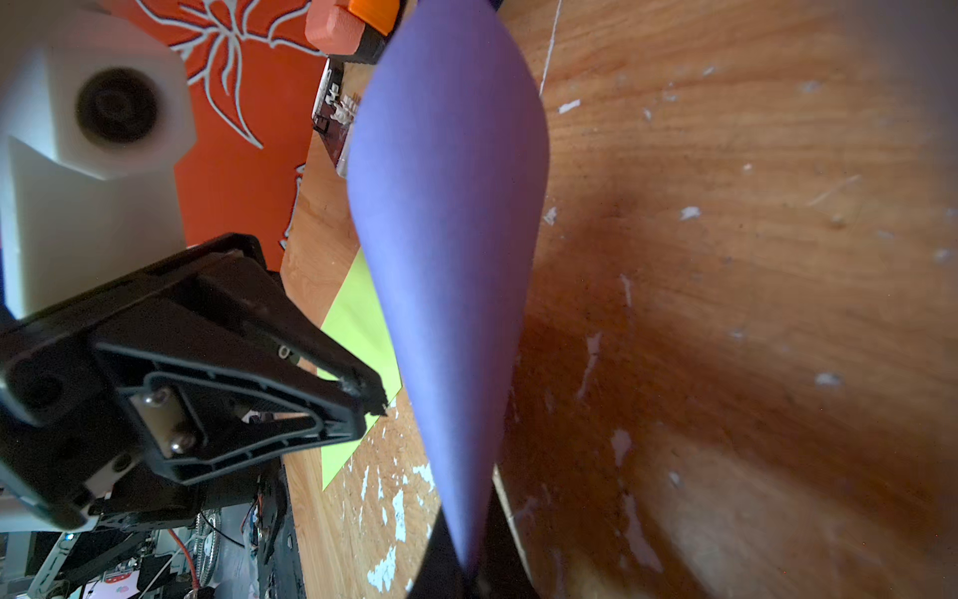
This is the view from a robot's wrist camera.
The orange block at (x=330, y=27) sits 12in from the camera.
